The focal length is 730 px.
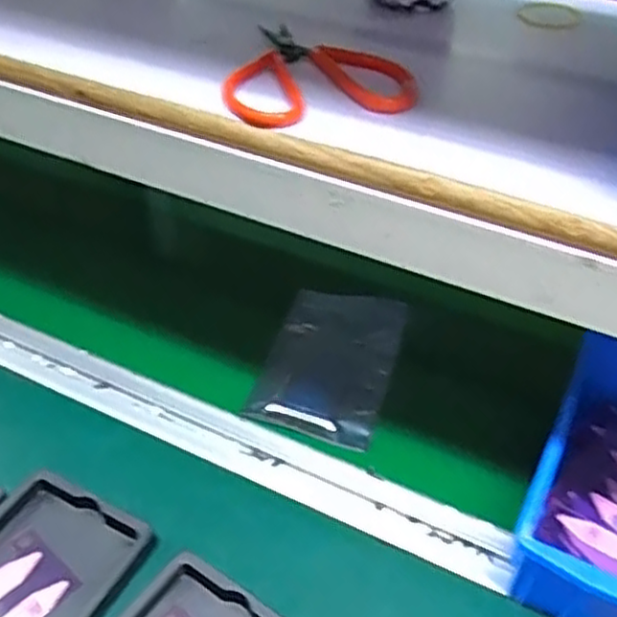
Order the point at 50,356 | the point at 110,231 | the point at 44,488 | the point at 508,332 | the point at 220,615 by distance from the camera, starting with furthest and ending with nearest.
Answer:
the point at 110,231
the point at 508,332
the point at 50,356
the point at 44,488
the point at 220,615

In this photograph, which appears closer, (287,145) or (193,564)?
(287,145)

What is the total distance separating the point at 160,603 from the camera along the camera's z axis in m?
0.404

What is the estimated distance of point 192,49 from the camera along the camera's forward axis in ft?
2.599

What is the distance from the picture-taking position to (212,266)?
89.4 centimetres

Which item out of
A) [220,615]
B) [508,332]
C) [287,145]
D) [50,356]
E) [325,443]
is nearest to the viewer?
[287,145]

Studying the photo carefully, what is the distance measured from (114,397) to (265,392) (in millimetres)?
110

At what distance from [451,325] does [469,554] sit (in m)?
0.214

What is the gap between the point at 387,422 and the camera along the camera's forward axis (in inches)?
20.40

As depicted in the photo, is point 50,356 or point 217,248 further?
point 217,248

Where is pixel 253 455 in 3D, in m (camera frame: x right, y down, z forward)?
(-0.037, 0.100, 0.498)

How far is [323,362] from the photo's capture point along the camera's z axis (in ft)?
1.814

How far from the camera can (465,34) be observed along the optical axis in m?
0.505

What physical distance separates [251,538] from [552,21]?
0.389m

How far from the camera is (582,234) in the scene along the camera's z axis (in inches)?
12.32

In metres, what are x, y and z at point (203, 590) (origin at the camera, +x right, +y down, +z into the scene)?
(-0.059, 0.159, 0.413)

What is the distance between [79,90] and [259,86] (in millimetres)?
98

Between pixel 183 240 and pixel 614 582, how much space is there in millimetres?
624

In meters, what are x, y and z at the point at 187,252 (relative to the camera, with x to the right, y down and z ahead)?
(-0.147, -0.068, 0.887)

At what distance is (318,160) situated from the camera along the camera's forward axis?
349 mm

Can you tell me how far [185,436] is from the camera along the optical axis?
51.1 cm

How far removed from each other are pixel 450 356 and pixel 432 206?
0.957 ft
